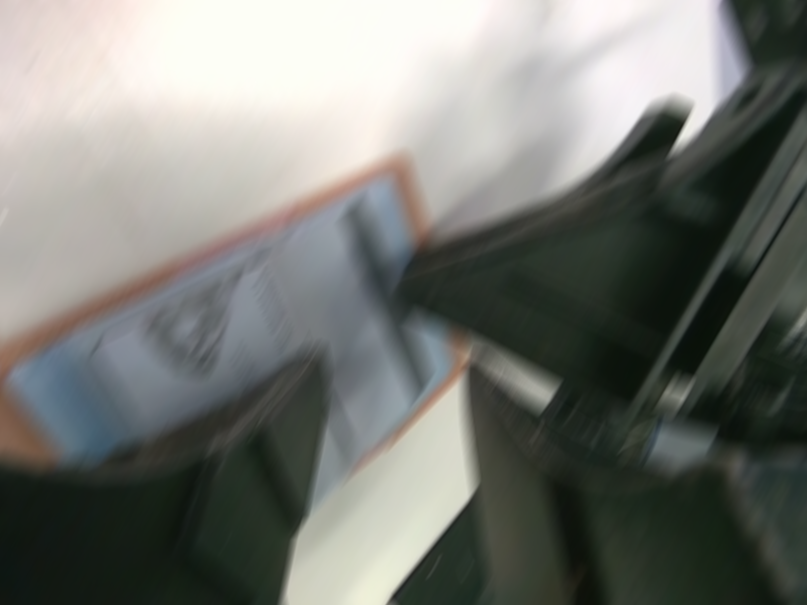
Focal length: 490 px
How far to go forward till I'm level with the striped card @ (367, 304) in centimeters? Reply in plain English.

About 3.0 cm.

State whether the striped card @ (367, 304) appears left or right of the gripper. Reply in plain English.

From what I can see, left.

